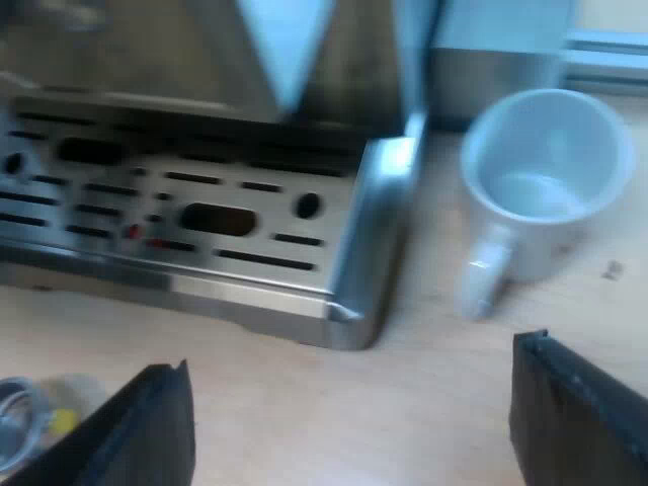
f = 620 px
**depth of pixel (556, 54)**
Roughly 36.7 centimeters.

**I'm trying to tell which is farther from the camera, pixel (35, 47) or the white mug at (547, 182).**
The white mug at (547, 182).

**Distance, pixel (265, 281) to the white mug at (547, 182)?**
Roughly 19.2 centimeters.

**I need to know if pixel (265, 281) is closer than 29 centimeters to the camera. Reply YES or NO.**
NO.

